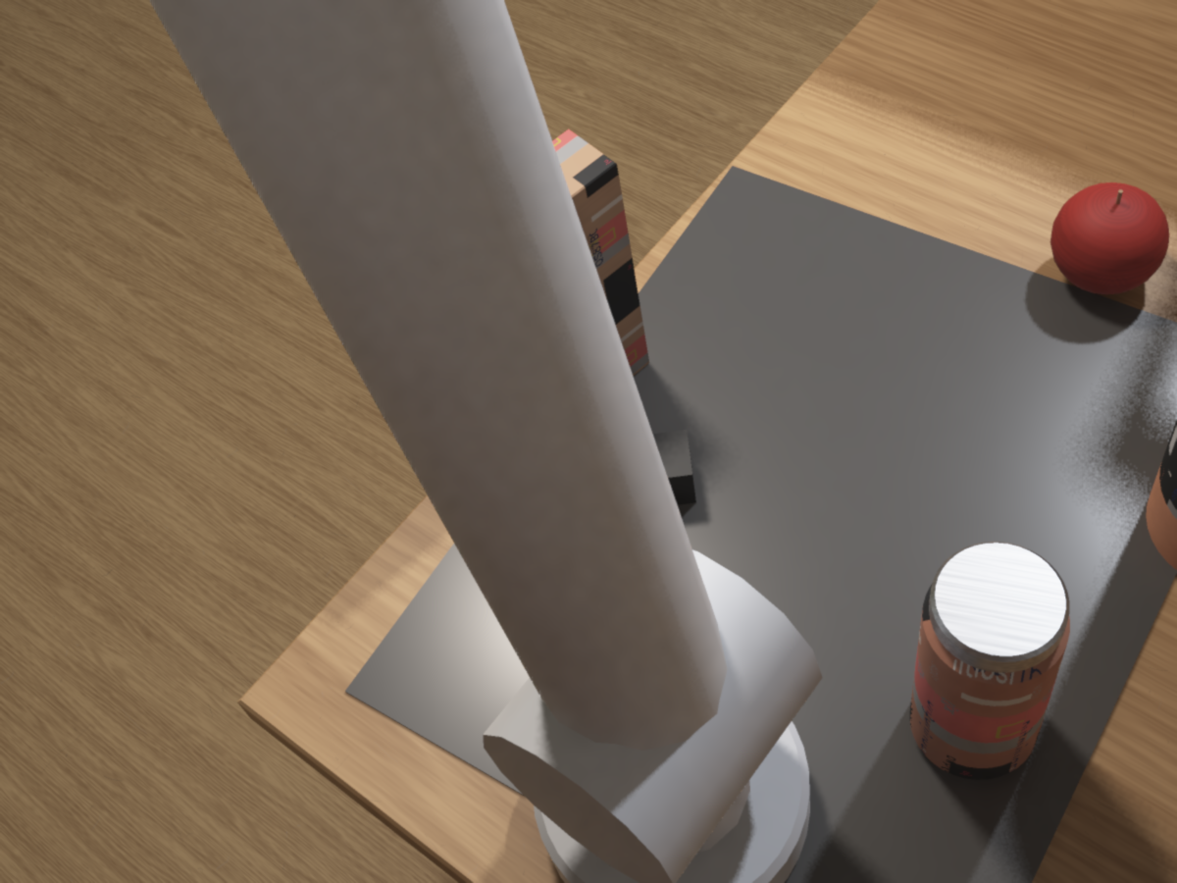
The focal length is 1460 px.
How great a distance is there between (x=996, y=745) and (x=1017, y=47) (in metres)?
0.553

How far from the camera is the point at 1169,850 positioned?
28.34 inches

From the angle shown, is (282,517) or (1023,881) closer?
(1023,881)

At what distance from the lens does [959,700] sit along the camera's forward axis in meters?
0.674

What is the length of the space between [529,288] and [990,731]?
390mm

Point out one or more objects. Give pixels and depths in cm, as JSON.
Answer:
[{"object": "jar", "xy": [988, 658], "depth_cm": 63.5}]

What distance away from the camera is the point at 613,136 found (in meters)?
2.098

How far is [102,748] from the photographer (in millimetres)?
1666

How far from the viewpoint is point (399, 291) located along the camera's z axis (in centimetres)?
39.9

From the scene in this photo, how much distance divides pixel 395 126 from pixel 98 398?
1.709 meters

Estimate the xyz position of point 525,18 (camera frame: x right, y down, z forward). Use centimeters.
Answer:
(-9.8, -65.8, 226.6)

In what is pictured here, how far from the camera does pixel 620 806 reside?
1.961ft

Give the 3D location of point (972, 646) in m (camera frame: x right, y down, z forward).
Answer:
(0.168, 0.090, 0.638)

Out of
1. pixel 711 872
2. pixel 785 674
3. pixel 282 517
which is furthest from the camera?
pixel 282 517

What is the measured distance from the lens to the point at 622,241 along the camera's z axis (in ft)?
2.705

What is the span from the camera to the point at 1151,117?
986mm

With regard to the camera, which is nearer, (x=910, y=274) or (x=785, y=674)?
(x=785, y=674)

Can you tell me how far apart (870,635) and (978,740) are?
112mm
